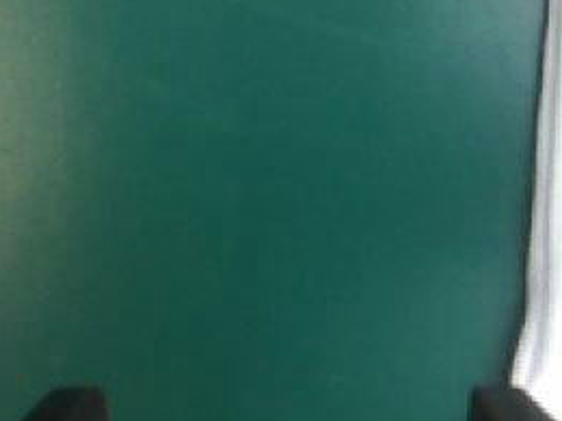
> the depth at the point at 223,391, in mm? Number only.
187
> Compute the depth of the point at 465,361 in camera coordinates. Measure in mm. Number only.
182
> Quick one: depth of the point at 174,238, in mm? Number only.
180
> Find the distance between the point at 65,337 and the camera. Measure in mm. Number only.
187
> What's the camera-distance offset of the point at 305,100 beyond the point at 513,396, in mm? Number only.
57
